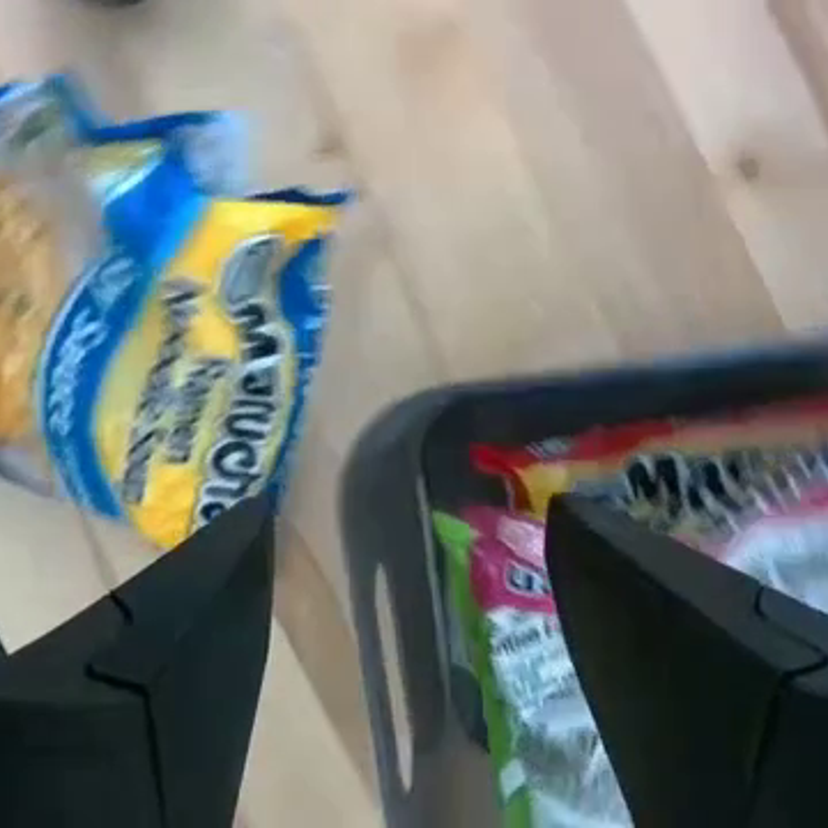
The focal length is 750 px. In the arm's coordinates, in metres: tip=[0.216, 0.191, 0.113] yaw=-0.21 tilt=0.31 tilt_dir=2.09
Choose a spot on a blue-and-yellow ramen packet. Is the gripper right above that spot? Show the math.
Blue-and-yellow ramen packet: pixel (132, 341)
Where the gripper would land: (474, 421)
Error right in the picture: about -0.077 m
Error up in the picture: about 0.026 m
Picture right, in the arm's axes = (cos(yaw), sin(yaw)) = (cos(-0.21), sin(-0.21)) = (0.978, -0.208)
Picture up, in the arm's axes = (-sin(yaw), cos(yaw)) = (0.208, 0.978)
Move = error right * picture right + error up * picture up = -0.077 * (0.978, -0.208) + 0.026 * (0.208, 0.978) = (-0.070, 0.041) m
Goal = tip + move = (0.216, 0.191) + (-0.070, 0.041) = (0.146, 0.232) m
Length of the move = sqrt((-0.070)^2 + 0.041^2) = 0.081 m
Lined up (within 0.02 m)? 0.081 >= 0.02, so no
